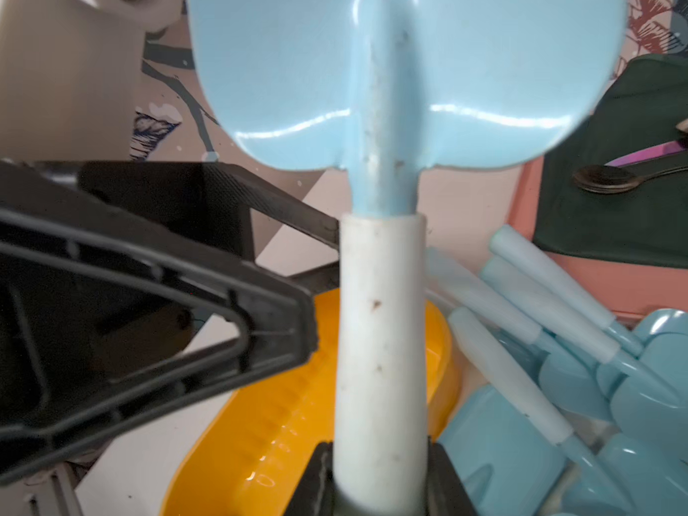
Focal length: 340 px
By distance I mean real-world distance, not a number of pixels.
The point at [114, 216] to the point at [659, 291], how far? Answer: roughly 0.326 m
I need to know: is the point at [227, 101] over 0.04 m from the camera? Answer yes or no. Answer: yes
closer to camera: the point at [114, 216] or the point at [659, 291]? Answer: the point at [114, 216]
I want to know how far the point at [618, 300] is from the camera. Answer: roughly 0.242 m
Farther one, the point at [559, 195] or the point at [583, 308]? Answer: the point at [559, 195]
